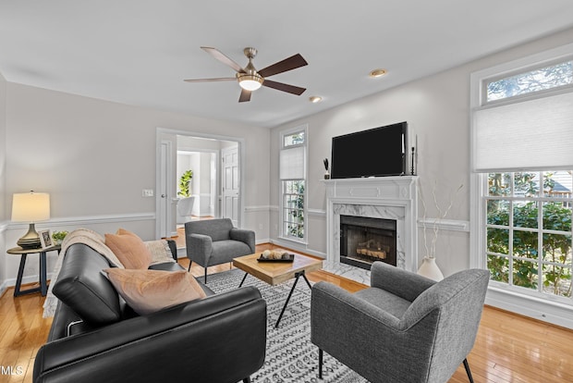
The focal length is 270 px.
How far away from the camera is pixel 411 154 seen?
11.1 feet

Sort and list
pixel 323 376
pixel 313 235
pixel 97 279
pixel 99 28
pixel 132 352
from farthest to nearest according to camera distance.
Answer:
pixel 313 235, pixel 99 28, pixel 323 376, pixel 97 279, pixel 132 352

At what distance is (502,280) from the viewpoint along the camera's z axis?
2776 mm

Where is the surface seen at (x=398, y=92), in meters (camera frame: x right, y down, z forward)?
(1.49, -1.30, 3.52)

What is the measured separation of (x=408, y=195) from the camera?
3342mm

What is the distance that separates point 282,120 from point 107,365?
4.78 meters

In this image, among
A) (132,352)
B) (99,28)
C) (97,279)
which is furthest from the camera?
(99,28)

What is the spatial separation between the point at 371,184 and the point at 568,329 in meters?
2.31

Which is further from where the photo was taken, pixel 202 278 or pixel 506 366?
pixel 202 278

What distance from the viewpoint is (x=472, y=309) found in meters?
1.42

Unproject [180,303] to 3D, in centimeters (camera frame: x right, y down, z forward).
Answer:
(-53, 56, 134)

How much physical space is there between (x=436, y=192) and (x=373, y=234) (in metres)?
1.09

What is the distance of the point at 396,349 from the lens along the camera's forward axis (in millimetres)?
1260

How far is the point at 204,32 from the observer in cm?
232

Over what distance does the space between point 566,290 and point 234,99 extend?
437 centimetres

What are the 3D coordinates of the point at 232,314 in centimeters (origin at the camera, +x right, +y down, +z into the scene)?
(-28, 63, 138)

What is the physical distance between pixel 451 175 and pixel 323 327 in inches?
94.1

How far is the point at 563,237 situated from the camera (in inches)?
94.9

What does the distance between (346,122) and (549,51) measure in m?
2.33

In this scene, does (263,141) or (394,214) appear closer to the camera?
(394,214)

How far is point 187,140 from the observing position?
7440 millimetres

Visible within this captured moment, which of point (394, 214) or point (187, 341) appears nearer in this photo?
point (187, 341)

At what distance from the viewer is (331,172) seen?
172 inches
